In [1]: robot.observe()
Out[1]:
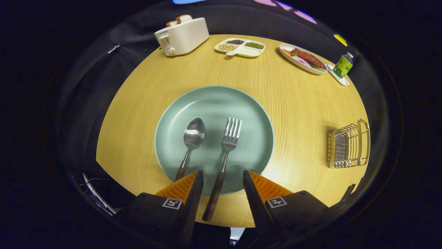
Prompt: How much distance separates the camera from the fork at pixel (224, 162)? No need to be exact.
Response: 0.17 metres.

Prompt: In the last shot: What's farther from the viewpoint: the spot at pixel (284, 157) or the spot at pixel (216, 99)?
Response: The spot at pixel (216, 99).

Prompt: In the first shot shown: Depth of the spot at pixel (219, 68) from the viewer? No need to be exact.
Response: 0.27 metres.

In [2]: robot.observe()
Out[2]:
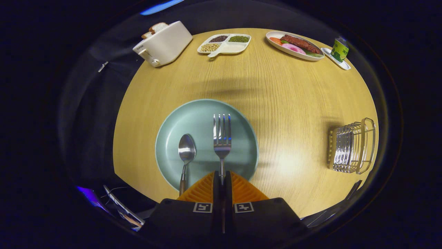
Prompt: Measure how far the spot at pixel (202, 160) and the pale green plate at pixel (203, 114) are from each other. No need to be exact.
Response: 0.10 metres.

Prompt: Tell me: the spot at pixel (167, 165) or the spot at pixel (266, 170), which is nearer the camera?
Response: The spot at pixel (266, 170).

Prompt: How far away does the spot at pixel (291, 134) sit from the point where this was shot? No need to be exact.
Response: 0.19 metres.

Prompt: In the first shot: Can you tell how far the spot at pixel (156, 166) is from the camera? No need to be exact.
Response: 0.19 metres.

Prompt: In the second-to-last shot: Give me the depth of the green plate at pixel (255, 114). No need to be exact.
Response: 0.20 metres.

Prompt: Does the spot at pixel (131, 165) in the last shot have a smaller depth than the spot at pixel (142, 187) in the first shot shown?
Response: No.

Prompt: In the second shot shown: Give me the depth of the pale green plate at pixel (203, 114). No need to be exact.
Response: 0.22 metres.

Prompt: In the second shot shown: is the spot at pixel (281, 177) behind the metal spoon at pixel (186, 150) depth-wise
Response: No.

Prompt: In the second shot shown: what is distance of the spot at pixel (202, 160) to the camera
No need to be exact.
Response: 0.21 metres.

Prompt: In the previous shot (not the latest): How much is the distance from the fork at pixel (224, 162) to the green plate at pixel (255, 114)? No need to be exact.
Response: 0.11 metres.

